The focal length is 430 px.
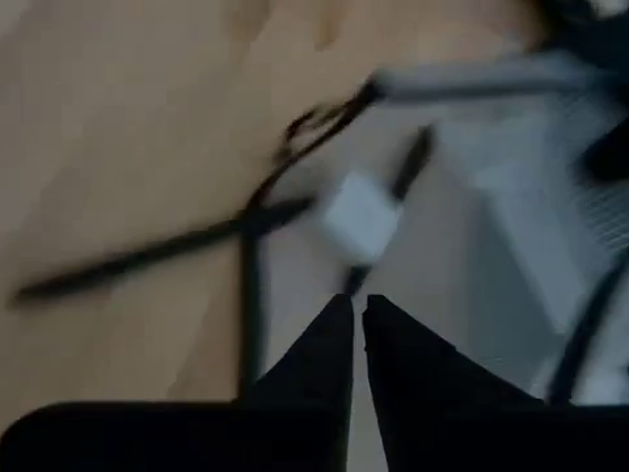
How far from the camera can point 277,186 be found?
0.773 ft

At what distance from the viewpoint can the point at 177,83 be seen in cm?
20.8

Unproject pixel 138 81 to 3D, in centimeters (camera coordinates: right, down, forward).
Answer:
(-8.2, -7.2, 19.8)

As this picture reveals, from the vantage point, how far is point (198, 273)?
207 mm

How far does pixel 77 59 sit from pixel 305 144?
0.12 meters

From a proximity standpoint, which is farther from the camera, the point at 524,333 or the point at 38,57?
the point at 524,333

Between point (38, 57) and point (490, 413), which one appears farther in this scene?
point (38, 57)

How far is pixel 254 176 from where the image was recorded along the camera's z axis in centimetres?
22.8

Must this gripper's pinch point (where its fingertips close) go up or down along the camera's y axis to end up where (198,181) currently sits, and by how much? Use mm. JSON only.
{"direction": "up", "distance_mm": 46}

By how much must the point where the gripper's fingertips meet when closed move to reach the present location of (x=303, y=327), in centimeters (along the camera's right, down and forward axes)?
(-1.7, 3.2, 12.9)

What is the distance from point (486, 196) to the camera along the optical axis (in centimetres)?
33.2

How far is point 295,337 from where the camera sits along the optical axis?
23.5 cm

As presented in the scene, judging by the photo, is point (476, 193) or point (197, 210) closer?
point (197, 210)

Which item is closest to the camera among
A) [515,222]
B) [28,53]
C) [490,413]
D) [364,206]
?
[490,413]

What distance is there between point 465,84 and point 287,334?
247mm

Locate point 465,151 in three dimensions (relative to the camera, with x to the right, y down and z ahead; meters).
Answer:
(0.118, -0.066, 0.332)

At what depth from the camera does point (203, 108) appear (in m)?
0.21

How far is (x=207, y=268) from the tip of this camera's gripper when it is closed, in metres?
0.12

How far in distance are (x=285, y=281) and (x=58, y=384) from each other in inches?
4.46

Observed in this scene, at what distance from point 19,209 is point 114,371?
7.7 centimetres

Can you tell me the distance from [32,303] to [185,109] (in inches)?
4.32

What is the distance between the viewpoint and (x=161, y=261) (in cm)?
19.8

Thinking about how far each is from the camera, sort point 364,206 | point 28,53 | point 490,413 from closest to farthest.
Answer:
point 490,413 < point 28,53 < point 364,206

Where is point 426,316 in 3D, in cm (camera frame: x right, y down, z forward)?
(7.7, 5.6, 29.3)

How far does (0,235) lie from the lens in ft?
0.54

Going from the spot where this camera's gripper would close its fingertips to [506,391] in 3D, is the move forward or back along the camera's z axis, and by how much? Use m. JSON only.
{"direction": "back", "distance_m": 0.049}

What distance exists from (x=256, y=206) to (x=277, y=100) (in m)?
0.06
